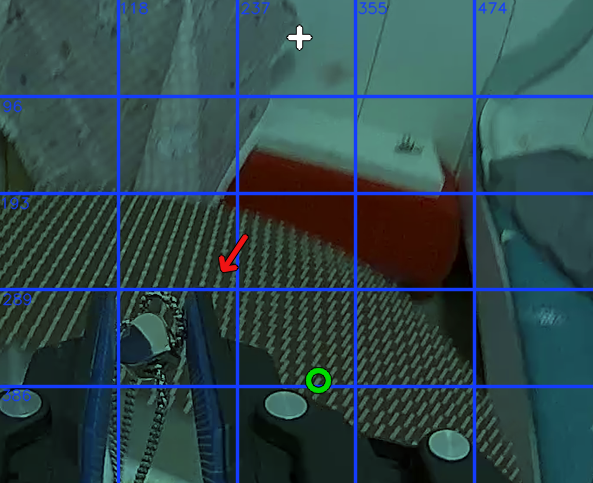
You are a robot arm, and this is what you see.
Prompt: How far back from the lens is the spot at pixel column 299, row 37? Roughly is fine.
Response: 1569 mm

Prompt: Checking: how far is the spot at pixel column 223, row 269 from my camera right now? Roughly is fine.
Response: 442 mm

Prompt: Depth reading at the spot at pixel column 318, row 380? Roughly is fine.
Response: 368 mm

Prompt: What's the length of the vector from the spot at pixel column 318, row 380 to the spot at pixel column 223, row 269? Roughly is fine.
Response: 130 mm

